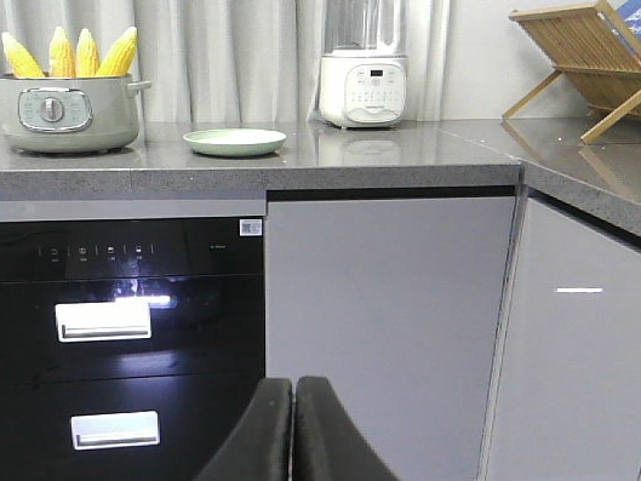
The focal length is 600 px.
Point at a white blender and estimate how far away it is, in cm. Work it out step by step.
Location: (364, 59)
Opposite edges: (321, 64), (406, 64)
Apparent size = 406 − 321 = 85 px
Real size ≈ 20.3 cm
Distance from the camera = focal length × real size / apparent size = 600 × 20.3 / 85 = 143.3 cm
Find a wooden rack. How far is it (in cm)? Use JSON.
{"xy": [590, 45], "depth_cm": 132.9}
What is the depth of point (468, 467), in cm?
134.0
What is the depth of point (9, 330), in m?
1.097
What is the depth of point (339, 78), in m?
1.428
